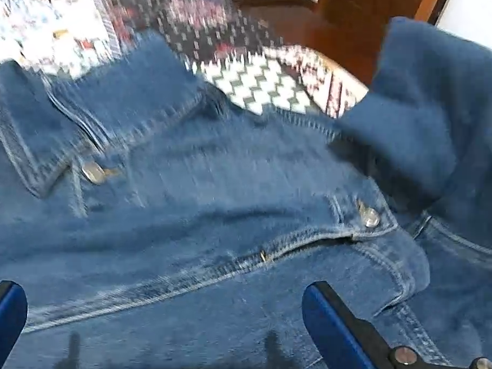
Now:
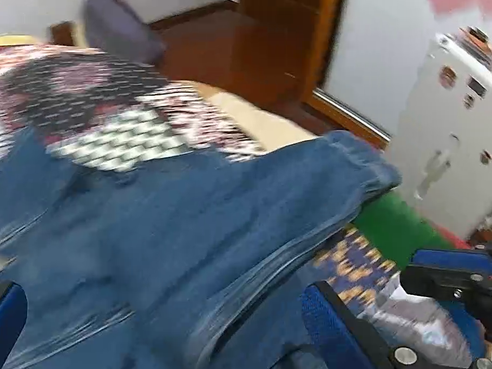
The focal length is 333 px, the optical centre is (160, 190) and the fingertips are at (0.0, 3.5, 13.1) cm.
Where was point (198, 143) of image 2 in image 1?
[327, 109]
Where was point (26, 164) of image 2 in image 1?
[153, 67]
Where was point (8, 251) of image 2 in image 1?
[114, 160]
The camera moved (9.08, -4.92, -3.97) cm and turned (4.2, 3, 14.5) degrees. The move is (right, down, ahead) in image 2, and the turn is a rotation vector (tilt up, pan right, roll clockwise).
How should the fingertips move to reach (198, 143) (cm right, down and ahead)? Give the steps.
In image 1: (327, 109)
Lens distortion: too large to triangulate
Estimated depth ≈ 36.1 cm
Right of the camera = (x - centre x) × depth / focal length = (198 - 160) × 36.1 / 333 = 4.1 cm
Down from the camera = (y - centre y) × depth / focal length = (143 - 190) × 36.1 / 333 = -5.1 cm
From the fingertips = (right, down, depth) - fingertips = (4.1, -5.1, 36.1) - (0.0, 3.5, 13.1) = (4.1, -8.6, 23.0) cm
Between the fingers? no
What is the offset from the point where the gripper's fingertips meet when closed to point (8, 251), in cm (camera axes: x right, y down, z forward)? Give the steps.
In image 1: (114, 160)
Lens distortion: too large to triangulate
Estimated depth ≈ 28.2 cm
Right of the camera ≈ -14.1 cm
Down from the camera ≈ 5.6 cm
From the fingertips = (right, down, depth) - fingertips = (-14.1, 5.6, 28.2) - (0.0, 3.5, 13.1) = (-14.1, 2.1, 15.1) cm
Between the fingers? no
